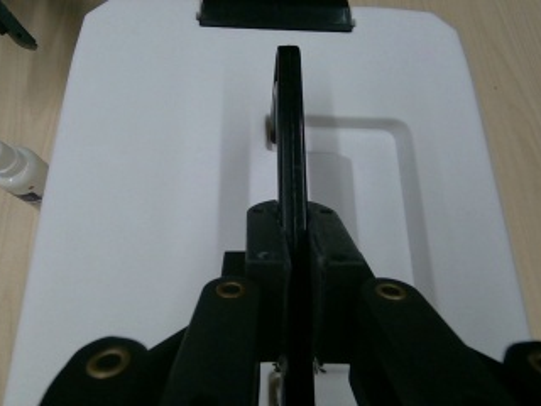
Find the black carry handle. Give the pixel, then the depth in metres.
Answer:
(291, 110), 0.114 metres

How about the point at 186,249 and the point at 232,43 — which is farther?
the point at 232,43

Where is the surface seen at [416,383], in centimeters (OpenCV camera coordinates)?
(2.0, 2.5, 5.1)

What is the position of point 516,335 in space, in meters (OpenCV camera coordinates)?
(0.080, 0.043, 0.124)

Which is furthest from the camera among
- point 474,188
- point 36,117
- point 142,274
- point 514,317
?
point 36,117

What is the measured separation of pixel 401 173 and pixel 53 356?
5.70 inches

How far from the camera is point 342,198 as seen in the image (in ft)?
0.50

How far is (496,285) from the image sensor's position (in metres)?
0.14

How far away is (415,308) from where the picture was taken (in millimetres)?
67

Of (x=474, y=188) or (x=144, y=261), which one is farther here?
(x=474, y=188)

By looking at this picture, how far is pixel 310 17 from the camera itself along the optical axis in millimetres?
165

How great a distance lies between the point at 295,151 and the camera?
0.352 feet

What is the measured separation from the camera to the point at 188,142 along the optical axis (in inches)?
5.72

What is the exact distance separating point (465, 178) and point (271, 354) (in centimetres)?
12.3

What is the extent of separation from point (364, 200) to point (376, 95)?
4.9 centimetres

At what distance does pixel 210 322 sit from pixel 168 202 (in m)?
0.08

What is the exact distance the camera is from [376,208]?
153mm

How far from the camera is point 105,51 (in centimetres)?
16.1
